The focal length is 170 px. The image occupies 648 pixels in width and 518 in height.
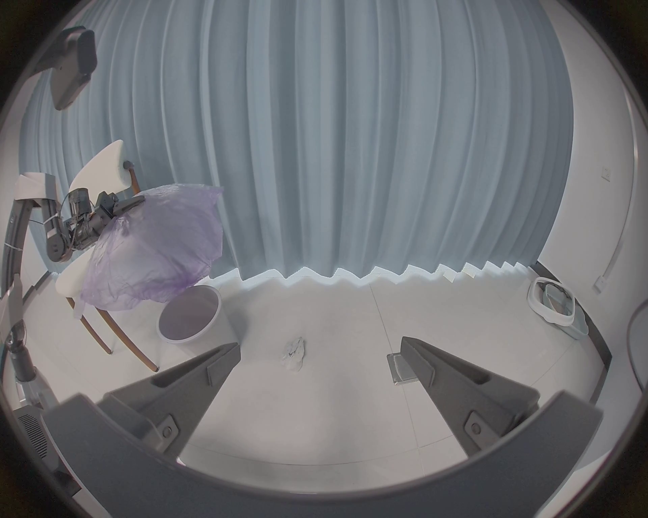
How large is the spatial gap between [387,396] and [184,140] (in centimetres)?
118.5

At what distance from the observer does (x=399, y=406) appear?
41.4 cm

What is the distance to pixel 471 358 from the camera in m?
0.500

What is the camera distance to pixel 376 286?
86.4 centimetres

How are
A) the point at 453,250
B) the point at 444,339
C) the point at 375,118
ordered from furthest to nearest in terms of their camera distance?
1. the point at 453,250
2. the point at 444,339
3. the point at 375,118

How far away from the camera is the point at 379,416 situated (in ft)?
1.299

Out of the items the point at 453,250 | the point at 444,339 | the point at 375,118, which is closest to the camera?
the point at 375,118

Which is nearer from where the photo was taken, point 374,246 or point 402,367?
point 402,367

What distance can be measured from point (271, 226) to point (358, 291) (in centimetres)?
51.0

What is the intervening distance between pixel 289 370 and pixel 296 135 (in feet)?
2.788

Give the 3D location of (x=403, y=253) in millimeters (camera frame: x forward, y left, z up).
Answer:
(826, -399, 36)

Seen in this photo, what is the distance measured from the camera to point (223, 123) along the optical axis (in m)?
0.479

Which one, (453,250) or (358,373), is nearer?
(358,373)

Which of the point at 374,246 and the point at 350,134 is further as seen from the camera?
the point at 374,246

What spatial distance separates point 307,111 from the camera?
0.510m

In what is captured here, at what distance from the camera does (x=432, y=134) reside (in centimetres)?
51.4

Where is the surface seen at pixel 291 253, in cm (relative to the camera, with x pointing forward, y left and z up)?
(82.8, 15.5, 3.4)

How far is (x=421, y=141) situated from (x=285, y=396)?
101.6 centimetres

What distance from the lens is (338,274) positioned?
0.951 m

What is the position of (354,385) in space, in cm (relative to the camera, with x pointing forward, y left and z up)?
(48.5, -9.8, -40.2)

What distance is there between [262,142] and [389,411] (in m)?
1.003

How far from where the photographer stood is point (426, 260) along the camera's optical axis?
2.840 feet

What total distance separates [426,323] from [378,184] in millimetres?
607
